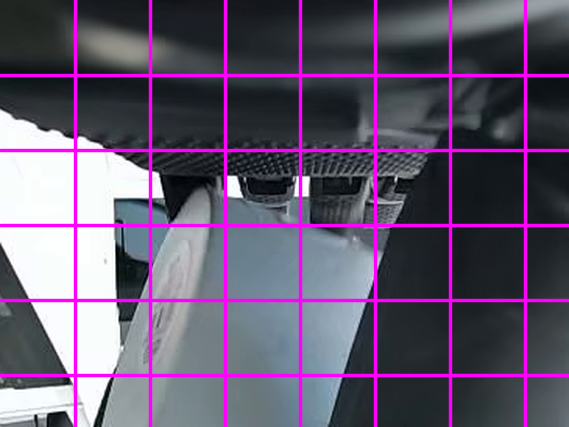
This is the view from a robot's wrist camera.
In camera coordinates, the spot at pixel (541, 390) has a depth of 4.6 cm.
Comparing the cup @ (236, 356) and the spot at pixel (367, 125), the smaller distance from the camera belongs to the spot at pixel (367, 125).
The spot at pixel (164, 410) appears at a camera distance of 7.6 cm.
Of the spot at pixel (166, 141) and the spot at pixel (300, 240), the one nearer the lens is the spot at pixel (166, 141).
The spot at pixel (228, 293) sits 8.1 cm from the camera.
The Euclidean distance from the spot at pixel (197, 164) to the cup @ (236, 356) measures 3.3 cm.
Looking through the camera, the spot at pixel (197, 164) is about 7.9 cm away.
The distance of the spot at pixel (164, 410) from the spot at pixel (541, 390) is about 5.9 cm.
